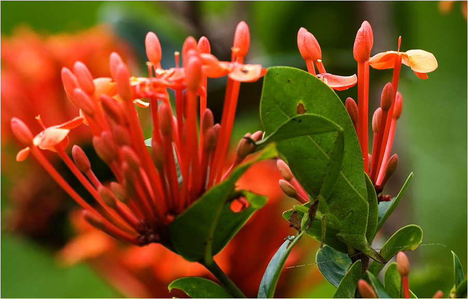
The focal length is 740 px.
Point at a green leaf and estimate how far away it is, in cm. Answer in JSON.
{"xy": [319, 149], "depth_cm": 16.3}
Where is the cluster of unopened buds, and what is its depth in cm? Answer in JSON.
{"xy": [168, 140], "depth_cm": 16.4}
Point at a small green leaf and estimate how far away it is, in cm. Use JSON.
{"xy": [215, 217], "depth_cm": 16.0}
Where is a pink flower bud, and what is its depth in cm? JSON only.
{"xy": [363, 42], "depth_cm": 17.3}
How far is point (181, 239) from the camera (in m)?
0.165
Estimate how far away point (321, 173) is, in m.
0.164
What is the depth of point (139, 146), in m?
0.164
